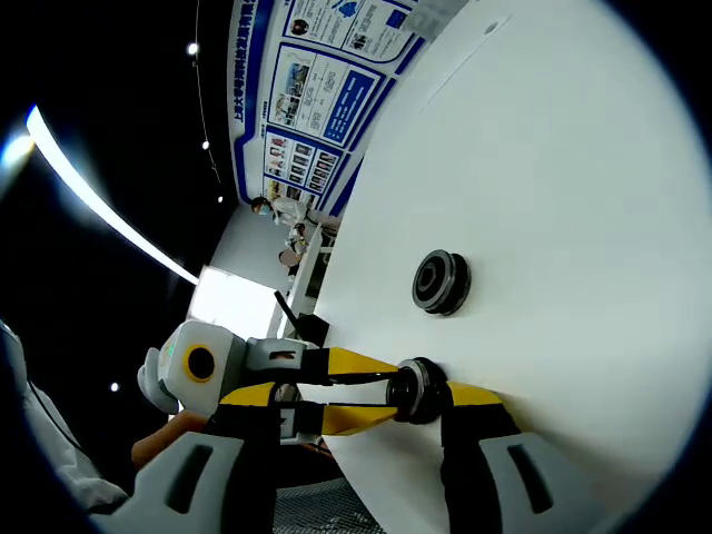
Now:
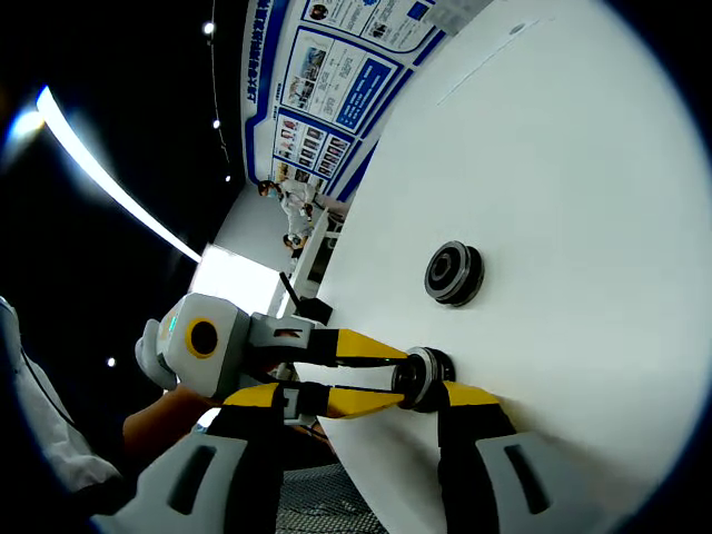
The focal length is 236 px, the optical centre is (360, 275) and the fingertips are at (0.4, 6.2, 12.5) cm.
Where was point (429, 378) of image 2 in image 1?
[421, 390]
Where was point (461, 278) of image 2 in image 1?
[447, 286]
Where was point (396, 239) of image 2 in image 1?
[384, 252]
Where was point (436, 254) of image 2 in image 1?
[422, 264]
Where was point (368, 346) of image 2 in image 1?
[359, 362]
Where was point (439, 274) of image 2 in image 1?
[426, 284]
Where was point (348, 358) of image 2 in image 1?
[340, 376]
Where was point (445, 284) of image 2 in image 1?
[432, 293]
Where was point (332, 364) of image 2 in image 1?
[326, 382]
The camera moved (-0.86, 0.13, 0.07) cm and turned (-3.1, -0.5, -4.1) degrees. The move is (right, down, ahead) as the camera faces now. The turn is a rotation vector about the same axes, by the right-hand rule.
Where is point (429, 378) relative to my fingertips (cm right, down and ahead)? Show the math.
In image 1: (421, 390)
Lens distortion: too large to triangulate
Depth: about 12.0 cm
Right of the camera: about 3.9 cm
Down from the camera: about 5.8 cm
Offset = (right, down, depth) - fingertips = (3.9, 5.8, 12.0) - (0.4, 6.2, 12.5) = (3.5, -0.4, -0.5) cm
Between the fingers? maybe
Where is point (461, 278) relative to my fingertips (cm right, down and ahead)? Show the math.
In image 1: (447, 286)
Lens distortion: too large to triangulate
Depth: about 13.2 cm
Right of the camera: about 6.0 cm
Down from the camera: about 0.2 cm
Offset = (right, down, depth) - fingertips = (6.0, 0.2, 13.2) - (0.4, 6.2, 12.5) = (5.6, -6.0, 0.7) cm
Between the fingers? no
